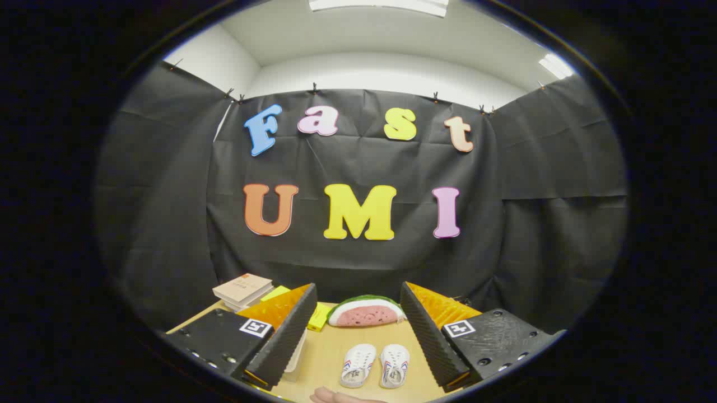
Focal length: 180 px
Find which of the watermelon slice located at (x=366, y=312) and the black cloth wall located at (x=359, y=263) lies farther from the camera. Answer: The black cloth wall.
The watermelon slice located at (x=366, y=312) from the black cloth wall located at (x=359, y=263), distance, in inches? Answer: 11.6 in.
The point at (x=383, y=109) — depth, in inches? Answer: 34.4 in.
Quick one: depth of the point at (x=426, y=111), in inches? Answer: 35.0 in.
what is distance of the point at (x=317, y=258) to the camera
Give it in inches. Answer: 32.0 in.
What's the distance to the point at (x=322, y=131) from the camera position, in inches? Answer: 33.5 in.
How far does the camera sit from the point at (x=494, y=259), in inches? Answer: 31.8 in.
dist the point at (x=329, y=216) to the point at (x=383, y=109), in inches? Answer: 28.7 in.
